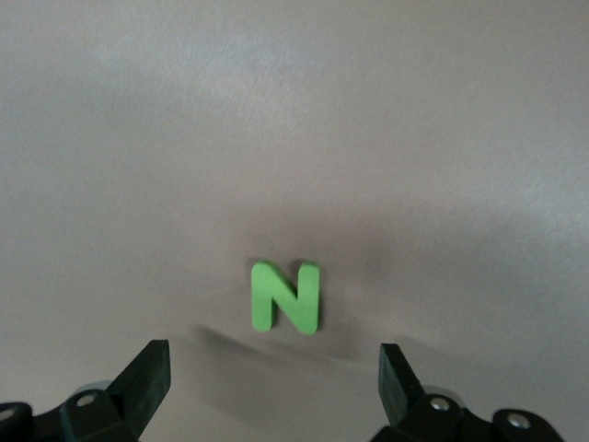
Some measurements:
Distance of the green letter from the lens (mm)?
157

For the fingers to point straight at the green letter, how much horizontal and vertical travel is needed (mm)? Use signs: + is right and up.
(+0, +34)

